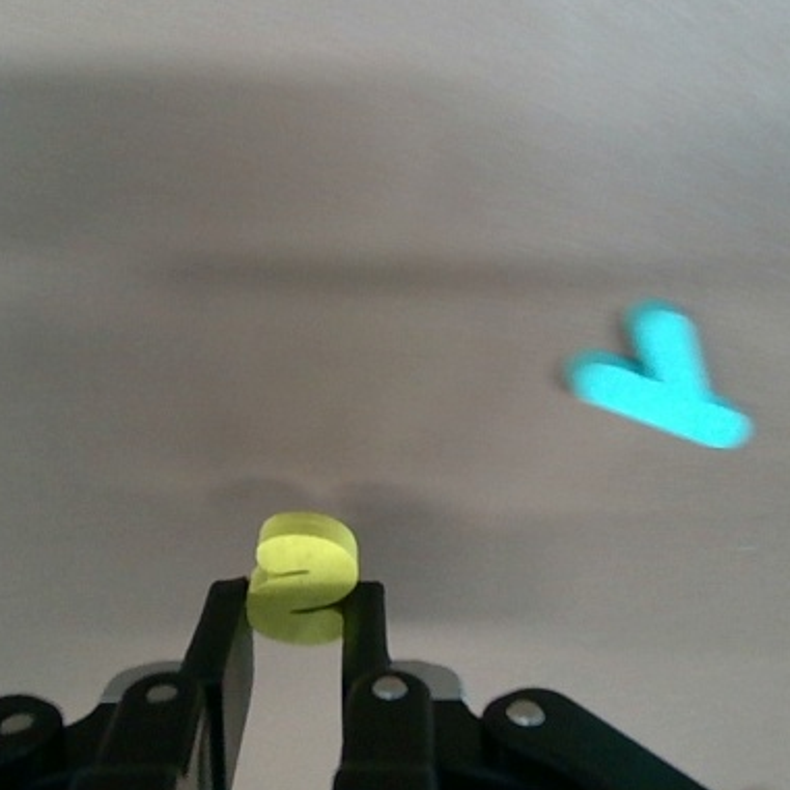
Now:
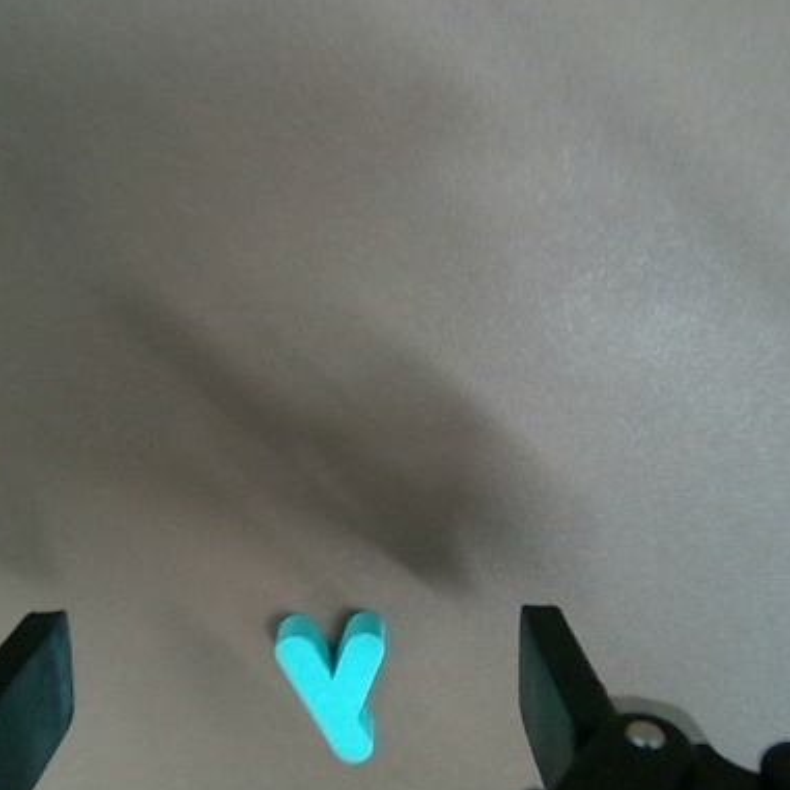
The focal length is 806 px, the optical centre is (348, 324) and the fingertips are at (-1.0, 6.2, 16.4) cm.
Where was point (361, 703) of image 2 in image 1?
[704, 386]
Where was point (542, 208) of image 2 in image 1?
out of view
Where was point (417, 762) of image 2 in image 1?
out of view
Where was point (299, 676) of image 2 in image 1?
[621, 401]
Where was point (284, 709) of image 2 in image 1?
[628, 440]
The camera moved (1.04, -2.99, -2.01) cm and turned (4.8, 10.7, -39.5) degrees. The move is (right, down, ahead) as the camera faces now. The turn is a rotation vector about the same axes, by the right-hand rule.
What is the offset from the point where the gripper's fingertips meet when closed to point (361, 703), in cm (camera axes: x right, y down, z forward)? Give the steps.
In image 1: (704, 386)
Lens distortion: small
With the camera's turn undone = (704, 386) rotated by (-4.8, -10.7, 39.5) degrees = (416, 602)
Disparity in y = 602 - 703 = -101 px
Pixels from centre = 602 - 324 = 278 px
Depth = (focal length * move down - pixels from centre * move ahead) / disparity = (806 * (-2.99) - 278 * (-2.01)) / (-101) = (-2409.94 - (-558.78)) / (-101) = -1851.16 / (-101) = 18.3 cm
Right of the camera = (x - centre x) * depth / focal length = (361 - 348) * 18.3 / 806 = 0.3 cm
Down from the camera = (y - centre y) * depth / focal length = (703 - 324) * 18.3 / 806 = 8.6 cm
Offset = (right, down, depth) - fingertips = (0.3, 8.6, 18.3) - (-1.0, 6.2, 16.4) = (1.3, 2.4, 1.9) cm
Between the fingers? no
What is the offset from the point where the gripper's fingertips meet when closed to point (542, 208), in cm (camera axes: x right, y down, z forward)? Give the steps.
In image 1: out of view, so can't triangulate
Depth by eye: about 15.7 cm
Right of the camera = (x - centre x) * depth / focal length = (542 - 348) * 15.7 / 806 = 3.8 cm
Down from the camera = (y - centre y) * depth / focal length = (208 - 324) * 15.7 / 806 = -2.3 cm
Offset = (right, down, depth) - fingertips = (3.8, -2.3, 15.7) - (-1.0, 6.2, 16.4) = (4.8, -8.5, -0.7) cm
Between the fingers? no
